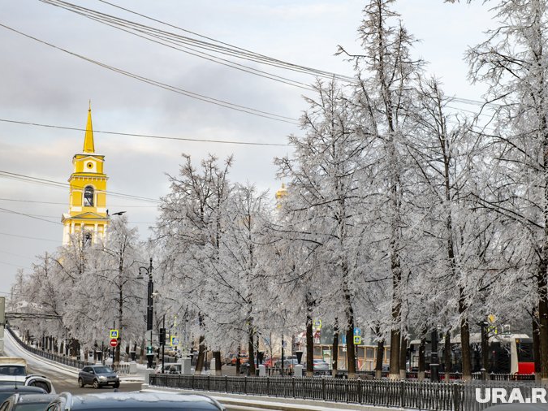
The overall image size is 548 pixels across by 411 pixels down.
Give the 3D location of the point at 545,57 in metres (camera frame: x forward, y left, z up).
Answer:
(20.09, -6.59, 3.60)

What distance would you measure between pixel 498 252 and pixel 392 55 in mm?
9640

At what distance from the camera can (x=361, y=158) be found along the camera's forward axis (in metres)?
33.1

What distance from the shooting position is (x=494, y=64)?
2293 centimetres

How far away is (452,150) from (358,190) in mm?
7908

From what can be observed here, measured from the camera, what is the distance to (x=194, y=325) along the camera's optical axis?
48.7 m

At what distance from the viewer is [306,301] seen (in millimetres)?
39141

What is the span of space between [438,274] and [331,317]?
1049cm

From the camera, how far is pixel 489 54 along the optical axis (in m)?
23.0

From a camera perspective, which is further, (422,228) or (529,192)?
(422,228)

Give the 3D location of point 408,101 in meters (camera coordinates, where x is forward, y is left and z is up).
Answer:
(31.42, -5.13, 3.94)

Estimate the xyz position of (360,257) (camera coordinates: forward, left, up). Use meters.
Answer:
(33.41, -3.52, -2.12)

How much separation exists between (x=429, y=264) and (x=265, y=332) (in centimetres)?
1574

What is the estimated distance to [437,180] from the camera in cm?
3186

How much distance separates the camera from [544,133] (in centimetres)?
2315

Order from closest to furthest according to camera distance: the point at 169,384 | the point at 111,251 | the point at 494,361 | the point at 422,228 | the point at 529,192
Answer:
the point at 529,192 → the point at 422,228 → the point at 169,384 → the point at 494,361 → the point at 111,251

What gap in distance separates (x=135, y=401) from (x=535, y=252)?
19.1m

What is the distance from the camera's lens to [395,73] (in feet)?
104

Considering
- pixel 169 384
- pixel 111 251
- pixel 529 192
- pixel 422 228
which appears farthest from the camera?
pixel 111 251

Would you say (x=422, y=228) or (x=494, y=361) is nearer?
(x=422, y=228)

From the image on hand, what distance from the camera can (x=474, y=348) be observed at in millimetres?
57665

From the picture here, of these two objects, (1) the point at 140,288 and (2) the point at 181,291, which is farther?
(1) the point at 140,288

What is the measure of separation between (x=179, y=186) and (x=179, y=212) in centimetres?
166
